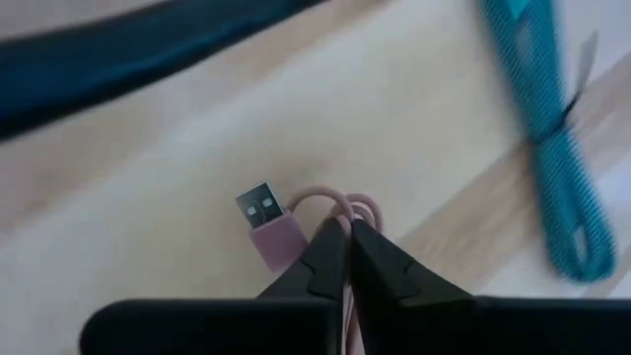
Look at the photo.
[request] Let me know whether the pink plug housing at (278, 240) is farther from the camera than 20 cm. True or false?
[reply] False
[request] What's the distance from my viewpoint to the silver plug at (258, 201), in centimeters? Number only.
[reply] 11.1
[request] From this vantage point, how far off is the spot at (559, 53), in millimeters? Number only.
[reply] 147
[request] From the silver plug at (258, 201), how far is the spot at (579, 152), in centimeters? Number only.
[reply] 16.7
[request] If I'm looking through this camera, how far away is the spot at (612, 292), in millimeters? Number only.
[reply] 175
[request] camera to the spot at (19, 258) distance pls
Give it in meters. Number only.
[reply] 0.104
